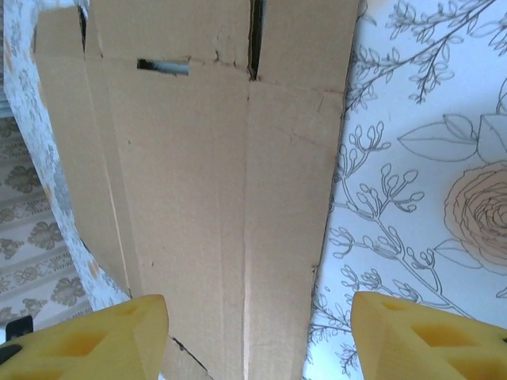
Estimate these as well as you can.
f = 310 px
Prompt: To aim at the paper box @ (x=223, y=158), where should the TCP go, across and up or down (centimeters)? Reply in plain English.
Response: Move 2.1 cm left and 0.7 cm up.

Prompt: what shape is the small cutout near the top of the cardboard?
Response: it's a narrow, roughly rectangular slot.

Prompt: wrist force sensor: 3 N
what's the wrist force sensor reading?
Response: 3 N

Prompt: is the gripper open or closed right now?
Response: it's open

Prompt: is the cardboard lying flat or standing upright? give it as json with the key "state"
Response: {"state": "lying flat"}

